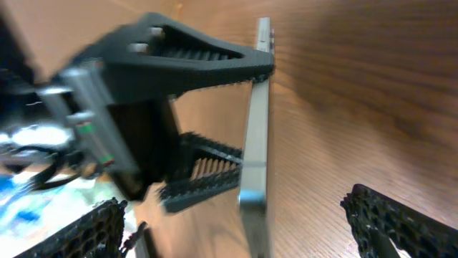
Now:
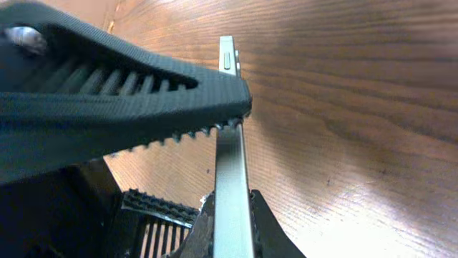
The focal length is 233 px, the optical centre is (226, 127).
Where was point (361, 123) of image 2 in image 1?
[439, 125]
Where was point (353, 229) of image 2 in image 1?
hidden
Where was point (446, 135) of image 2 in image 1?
out of view
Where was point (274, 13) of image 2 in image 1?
out of view
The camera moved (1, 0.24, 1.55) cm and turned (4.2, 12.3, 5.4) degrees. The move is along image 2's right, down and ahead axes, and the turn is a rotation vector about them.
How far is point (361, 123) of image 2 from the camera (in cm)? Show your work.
Same point in image 1: (439, 125)
Lens distortion: small
Without the rotation = (439, 125) rotated by (-4.2, -12.3, -5.4) degrees = (361, 126)
Disparity in y = 126 - 123 = 3 px, too small to triangulate
Depth by eye ≈ 16.9 cm
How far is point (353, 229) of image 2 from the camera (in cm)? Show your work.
Same point in image 1: hidden, so can't triangulate
Depth by eye ≈ 15.8 cm
